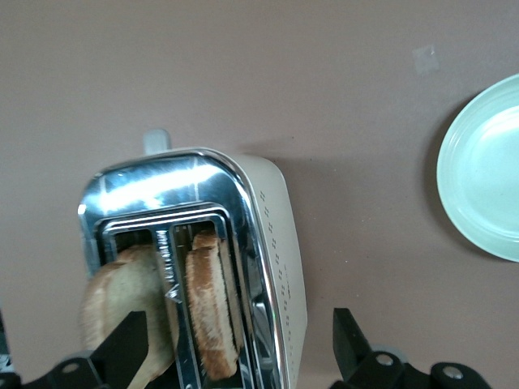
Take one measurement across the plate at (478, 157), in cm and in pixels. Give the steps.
True span ≈ 16.1 cm
Opposite edges: (478, 96), (478, 245)
Span in the image = 245 − 96 = 149 px
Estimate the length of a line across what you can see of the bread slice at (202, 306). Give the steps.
True span ≈ 2.6 cm
Opposite edges: (189, 309), (227, 303)
Span in the image = √((227 − 189)² + (309 − 303)²) = 38 px
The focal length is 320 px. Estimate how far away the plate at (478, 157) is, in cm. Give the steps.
Distance from the camera = focal length × true span ÷ span in the image = 320 × 16.1 ÷ 149 = 34.6 cm
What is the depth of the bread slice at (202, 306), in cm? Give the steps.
Distance from the camera = focal length × true span ÷ span in the image = 320 × 2.6 ÷ 38 = 21.9 cm
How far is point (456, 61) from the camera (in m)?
0.34
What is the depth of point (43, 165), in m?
0.47
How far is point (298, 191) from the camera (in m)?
0.40
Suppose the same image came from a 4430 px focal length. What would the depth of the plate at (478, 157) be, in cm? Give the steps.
Distance from the camera = focal length × true span ÷ span in the image = 4430 × 16.1 ÷ 149 = 478.7 cm
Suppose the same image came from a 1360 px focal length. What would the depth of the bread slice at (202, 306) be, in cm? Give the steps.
Distance from the camera = focal length × true span ÷ span in the image = 1360 × 2.6 ÷ 38 = 93.1 cm
